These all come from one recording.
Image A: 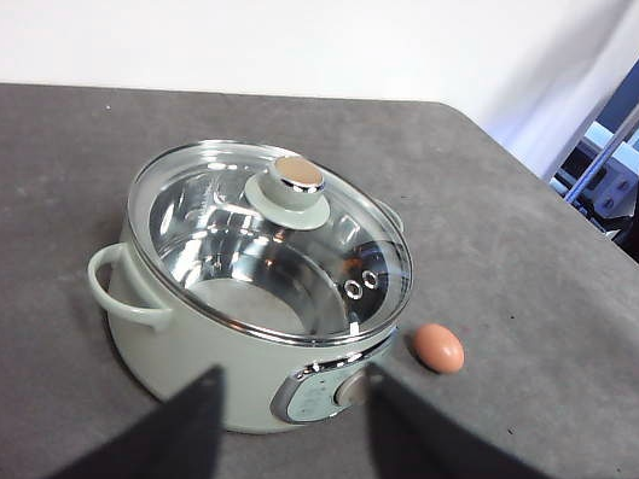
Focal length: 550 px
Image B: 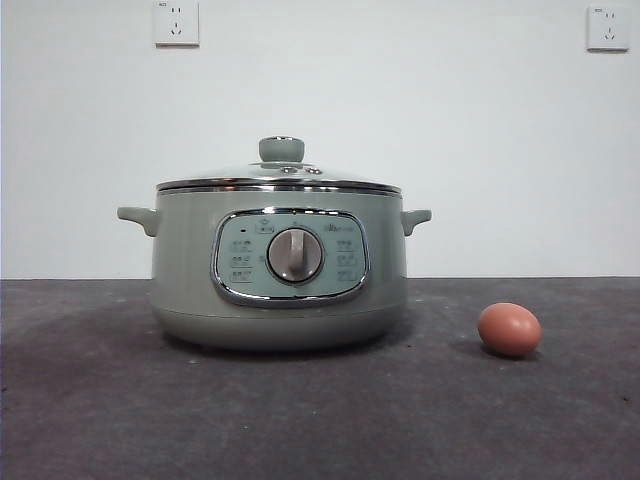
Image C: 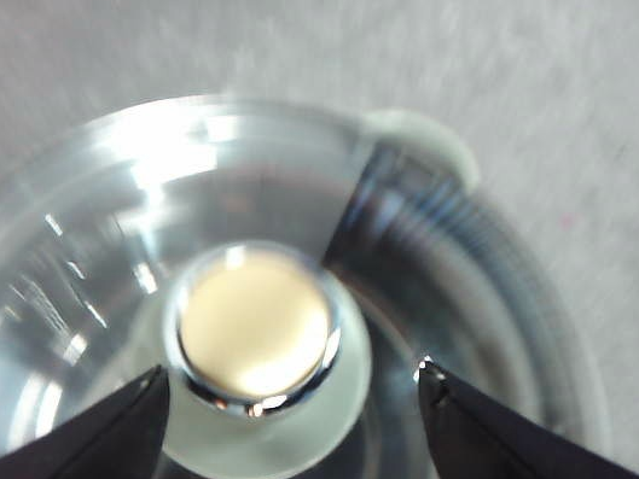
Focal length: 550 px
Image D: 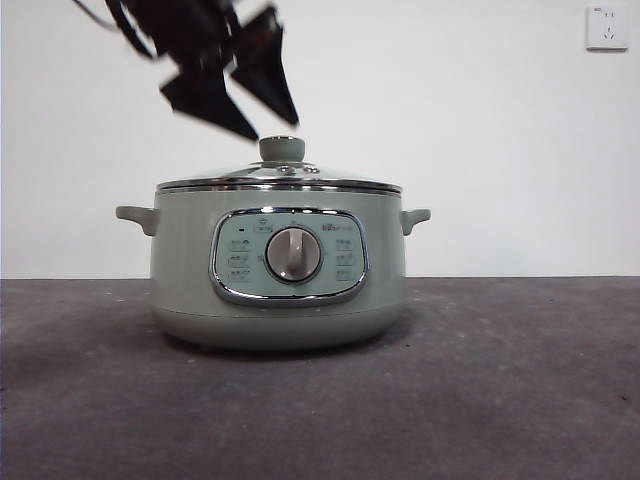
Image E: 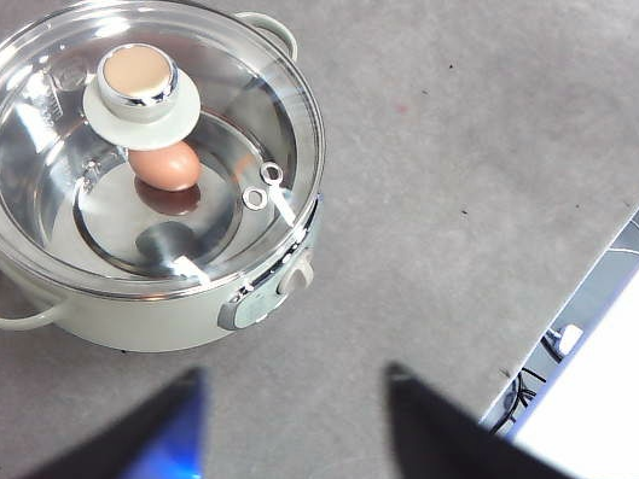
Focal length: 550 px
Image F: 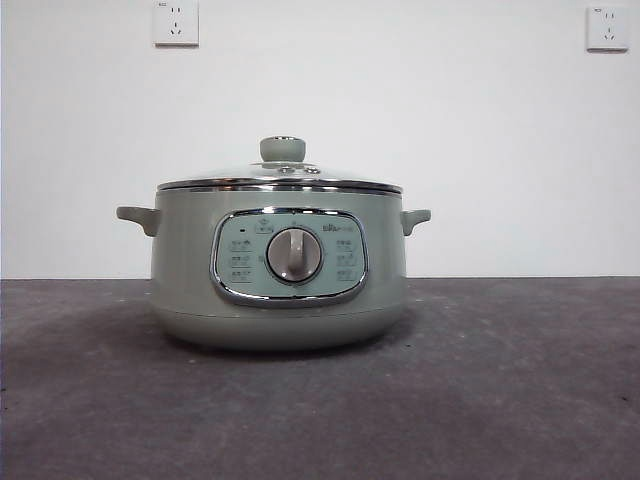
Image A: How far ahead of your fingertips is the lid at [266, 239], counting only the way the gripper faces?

about 403mm

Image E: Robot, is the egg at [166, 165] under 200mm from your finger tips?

no

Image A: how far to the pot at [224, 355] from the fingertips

about 244mm

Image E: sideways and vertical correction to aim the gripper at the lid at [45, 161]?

189mm to the left, 3mm up

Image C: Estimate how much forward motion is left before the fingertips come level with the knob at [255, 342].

about 11mm

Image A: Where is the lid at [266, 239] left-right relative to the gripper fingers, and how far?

27mm to the left

